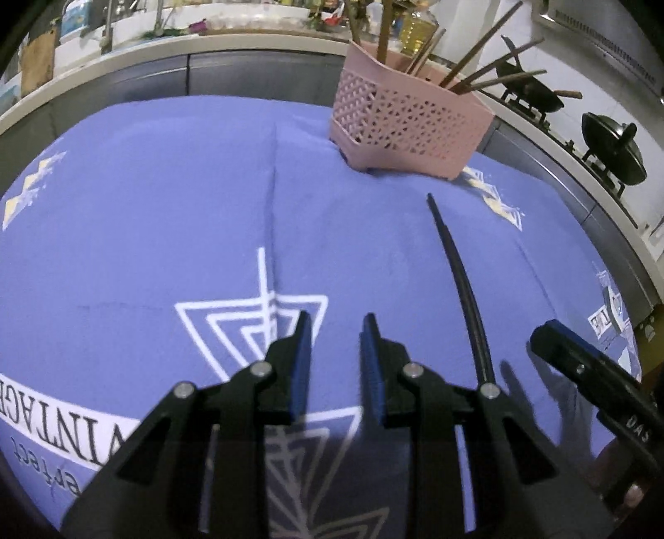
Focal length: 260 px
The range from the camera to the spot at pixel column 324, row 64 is 21.8 inches.
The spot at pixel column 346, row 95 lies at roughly 8.3 inches from the camera.
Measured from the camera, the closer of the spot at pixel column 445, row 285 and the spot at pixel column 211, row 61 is the spot at pixel column 445, row 285.
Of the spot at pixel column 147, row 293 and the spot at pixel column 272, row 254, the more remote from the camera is the spot at pixel column 272, row 254.
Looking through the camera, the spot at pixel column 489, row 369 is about 5.2 inches away.
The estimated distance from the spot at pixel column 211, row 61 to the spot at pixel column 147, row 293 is 23.5 inches.
